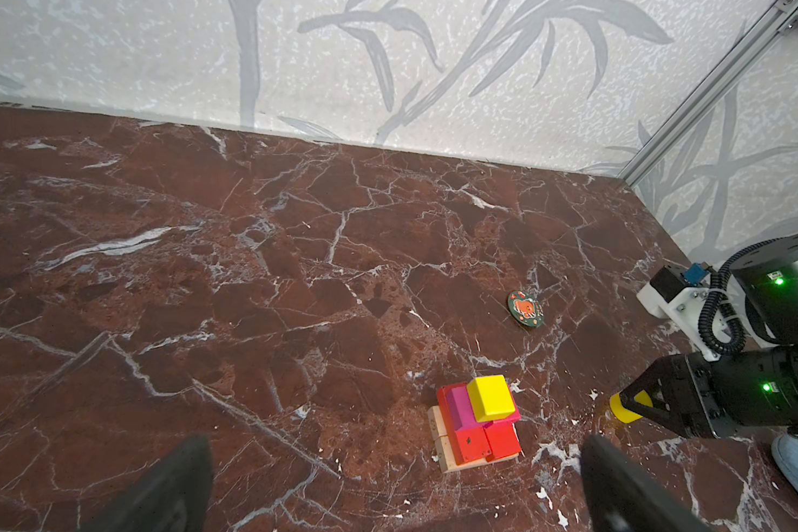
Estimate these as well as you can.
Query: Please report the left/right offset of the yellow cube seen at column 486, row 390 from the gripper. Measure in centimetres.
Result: Close to 7.6 centimetres to the right.
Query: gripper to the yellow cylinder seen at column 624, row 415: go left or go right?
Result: The yellow cylinder seen at column 624, row 415? right.
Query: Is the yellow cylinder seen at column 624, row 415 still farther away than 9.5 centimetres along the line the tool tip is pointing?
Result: yes
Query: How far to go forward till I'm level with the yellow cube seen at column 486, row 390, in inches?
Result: 6.4 inches ahead.
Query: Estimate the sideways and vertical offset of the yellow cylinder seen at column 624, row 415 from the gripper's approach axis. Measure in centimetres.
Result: Move the gripper 25.8 centimetres to the right and 25.3 centimetres down.
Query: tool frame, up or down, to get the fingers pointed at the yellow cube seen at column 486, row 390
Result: In the gripper's frame, the vertical direction toward the yellow cube seen at column 486, row 390 is down.
